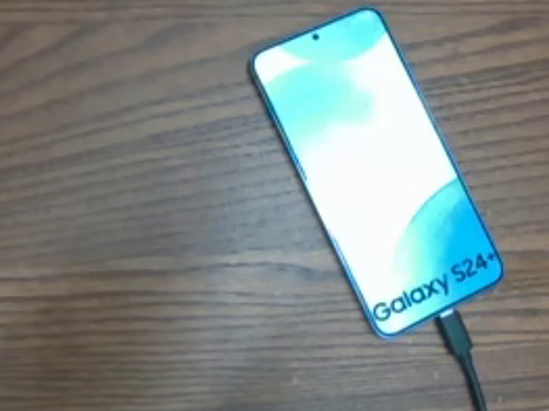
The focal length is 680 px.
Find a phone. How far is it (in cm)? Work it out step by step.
Position in the image: (370, 157)
Endpoints: (311, 29), (444, 310)
Size in the image = sqrt((444 - 311)**2 + (310 - 29)**2) = 311 px
Actual size ~ 15.7 cm
Depth = focal length * actual size / size in the image = 680 * 15.7 / 311 = 34.3 cm
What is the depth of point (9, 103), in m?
0.33
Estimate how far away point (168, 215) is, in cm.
33.4
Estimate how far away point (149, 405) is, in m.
0.32
